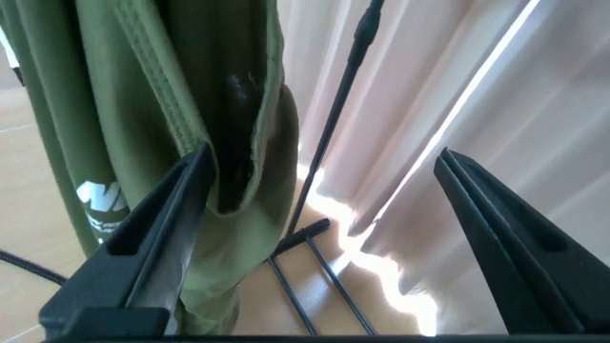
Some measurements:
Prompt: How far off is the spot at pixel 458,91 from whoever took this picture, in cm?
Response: 60.2

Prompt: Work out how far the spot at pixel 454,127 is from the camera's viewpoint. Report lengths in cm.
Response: 63.5

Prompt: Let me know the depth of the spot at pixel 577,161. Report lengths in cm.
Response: 49.5

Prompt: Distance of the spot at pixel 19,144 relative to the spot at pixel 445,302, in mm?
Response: 1618

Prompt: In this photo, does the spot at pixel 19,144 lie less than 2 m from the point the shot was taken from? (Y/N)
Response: Y

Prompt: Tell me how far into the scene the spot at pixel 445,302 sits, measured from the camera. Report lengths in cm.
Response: 89.5

